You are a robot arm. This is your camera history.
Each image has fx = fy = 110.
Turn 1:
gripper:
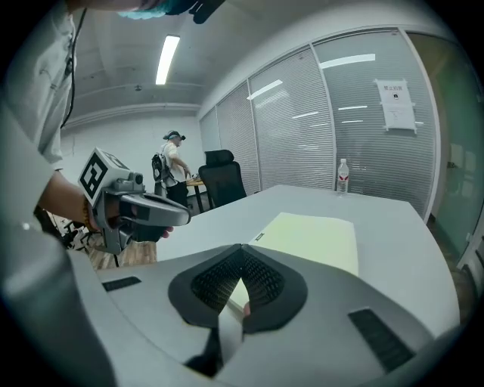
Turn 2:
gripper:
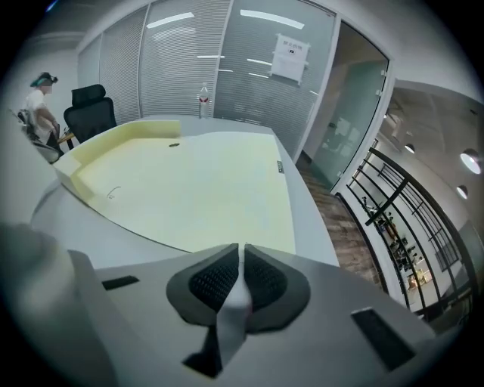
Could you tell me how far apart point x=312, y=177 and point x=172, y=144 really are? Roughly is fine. approximately 7 feet
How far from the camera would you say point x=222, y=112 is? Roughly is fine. approximately 4 feet
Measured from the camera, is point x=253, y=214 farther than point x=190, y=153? no
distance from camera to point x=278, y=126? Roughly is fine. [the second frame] approximately 4 feet
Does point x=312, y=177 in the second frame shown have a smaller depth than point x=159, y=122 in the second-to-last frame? yes
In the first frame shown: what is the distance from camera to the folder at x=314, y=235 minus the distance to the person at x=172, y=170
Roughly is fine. approximately -4 feet
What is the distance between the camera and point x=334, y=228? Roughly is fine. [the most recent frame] approximately 4 feet
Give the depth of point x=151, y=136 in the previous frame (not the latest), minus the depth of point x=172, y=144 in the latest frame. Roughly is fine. 7 feet
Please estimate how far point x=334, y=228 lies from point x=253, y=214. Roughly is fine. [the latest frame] approximately 5 feet
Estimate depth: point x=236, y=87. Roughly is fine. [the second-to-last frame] approximately 5 feet
